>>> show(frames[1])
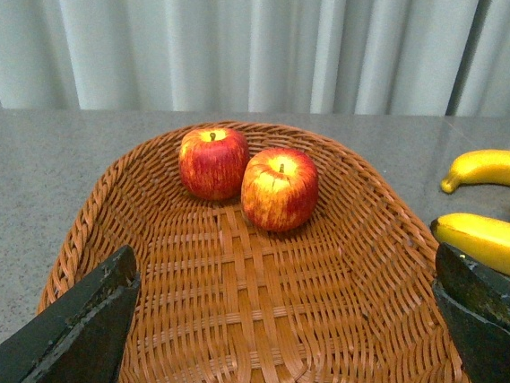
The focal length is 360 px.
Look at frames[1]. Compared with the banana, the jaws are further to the left in the image.
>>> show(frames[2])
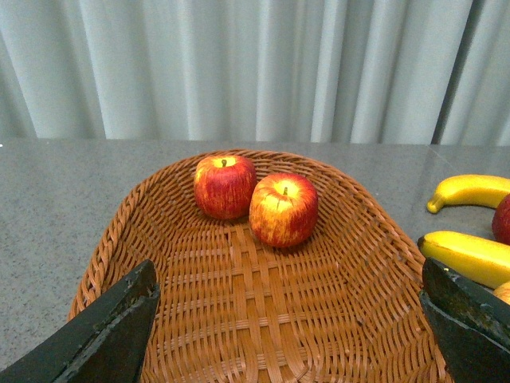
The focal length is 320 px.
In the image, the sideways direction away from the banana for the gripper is left.
